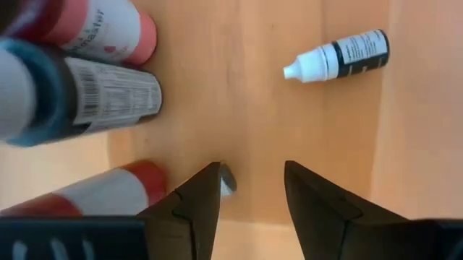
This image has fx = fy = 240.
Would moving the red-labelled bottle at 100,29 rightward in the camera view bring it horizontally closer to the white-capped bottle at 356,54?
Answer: Yes
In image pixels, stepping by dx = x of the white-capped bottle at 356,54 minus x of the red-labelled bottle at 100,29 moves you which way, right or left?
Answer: Right
